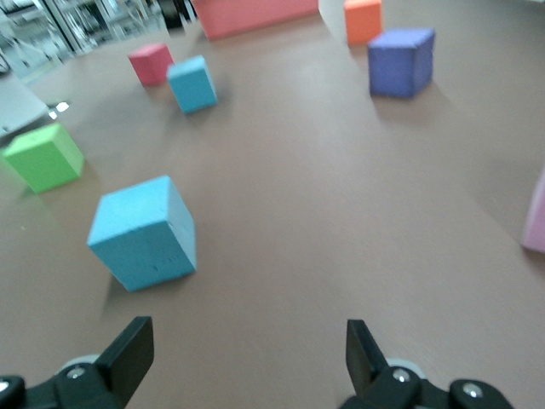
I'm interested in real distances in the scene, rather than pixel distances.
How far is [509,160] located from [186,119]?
1.381ft

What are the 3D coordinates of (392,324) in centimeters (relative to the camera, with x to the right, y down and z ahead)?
(7.3, 7.3, 20.1)

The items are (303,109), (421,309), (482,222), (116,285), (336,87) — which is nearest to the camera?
(421,309)

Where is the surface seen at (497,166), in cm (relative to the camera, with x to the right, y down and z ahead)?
(19.3, -3.4, 28.2)

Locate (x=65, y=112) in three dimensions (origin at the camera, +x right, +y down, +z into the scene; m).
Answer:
(-0.439, -0.195, 0.684)

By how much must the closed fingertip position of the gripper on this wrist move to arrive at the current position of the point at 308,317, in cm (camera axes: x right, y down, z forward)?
(3.3, 1.4, 5.4)

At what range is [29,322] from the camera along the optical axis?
26.9 centimetres

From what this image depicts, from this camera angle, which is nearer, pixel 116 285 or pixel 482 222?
pixel 482 222

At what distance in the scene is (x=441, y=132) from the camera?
0.34m

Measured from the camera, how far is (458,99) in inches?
14.83

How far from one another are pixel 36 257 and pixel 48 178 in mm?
143

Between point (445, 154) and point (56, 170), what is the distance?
0.46 meters

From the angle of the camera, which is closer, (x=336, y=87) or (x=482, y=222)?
(x=482, y=222)

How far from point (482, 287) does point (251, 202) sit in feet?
0.66

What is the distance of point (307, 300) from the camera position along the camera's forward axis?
0.23 metres

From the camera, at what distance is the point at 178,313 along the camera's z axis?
244mm

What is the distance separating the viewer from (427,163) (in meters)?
0.31

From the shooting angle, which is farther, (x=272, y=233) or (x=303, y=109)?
(x=303, y=109)

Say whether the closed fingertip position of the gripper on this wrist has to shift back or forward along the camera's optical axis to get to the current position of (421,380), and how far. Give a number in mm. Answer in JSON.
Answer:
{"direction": "back", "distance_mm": 62}

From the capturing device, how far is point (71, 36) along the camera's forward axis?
1180 mm

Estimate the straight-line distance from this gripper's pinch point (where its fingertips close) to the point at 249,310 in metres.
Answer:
0.07

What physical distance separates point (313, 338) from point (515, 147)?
0.825 feet

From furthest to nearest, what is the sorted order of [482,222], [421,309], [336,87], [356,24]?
[356,24] > [336,87] > [482,222] > [421,309]

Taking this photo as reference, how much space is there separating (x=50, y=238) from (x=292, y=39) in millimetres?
596

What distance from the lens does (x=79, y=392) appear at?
96mm

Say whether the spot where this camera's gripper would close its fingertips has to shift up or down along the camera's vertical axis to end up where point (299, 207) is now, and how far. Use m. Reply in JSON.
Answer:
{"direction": "up", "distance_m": 0.058}

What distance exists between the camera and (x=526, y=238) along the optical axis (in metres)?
0.22
